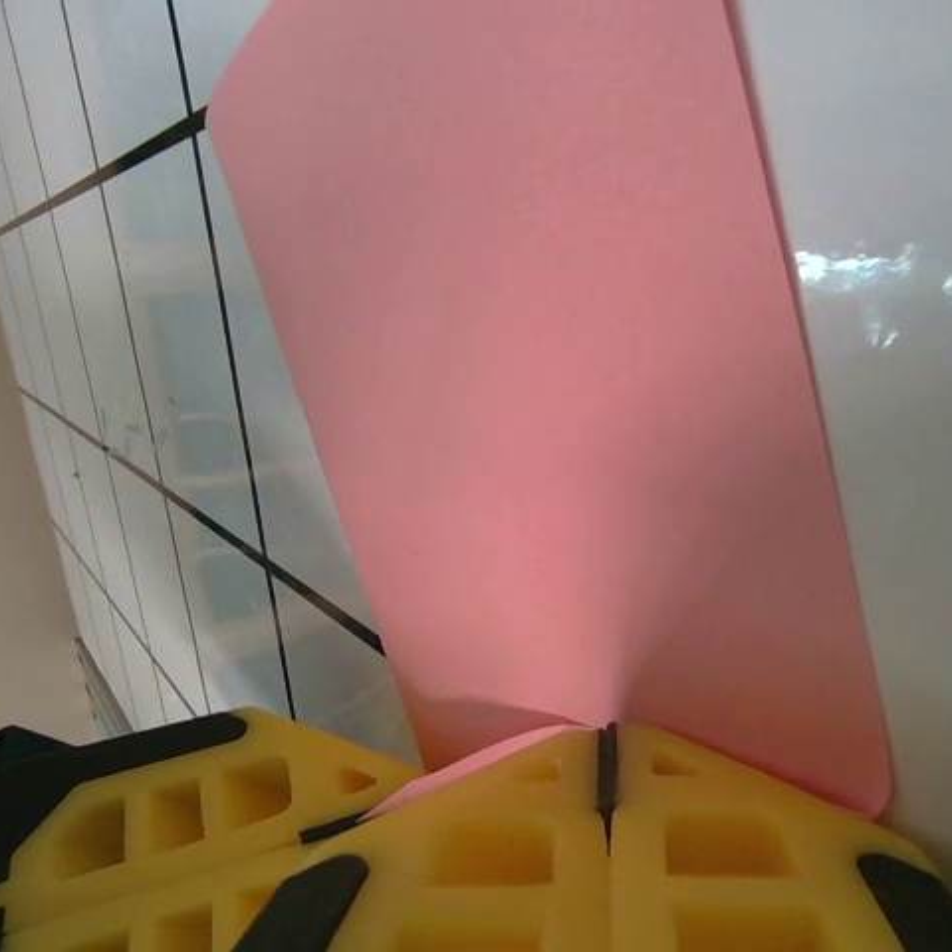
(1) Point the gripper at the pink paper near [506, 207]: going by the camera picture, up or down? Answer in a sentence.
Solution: Go up to aim at the pink paper near [506, 207].
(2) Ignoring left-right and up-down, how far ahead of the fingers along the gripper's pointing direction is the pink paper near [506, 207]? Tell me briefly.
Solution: 2.5 centimetres.
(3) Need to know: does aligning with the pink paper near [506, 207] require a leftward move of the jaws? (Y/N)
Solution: Y.
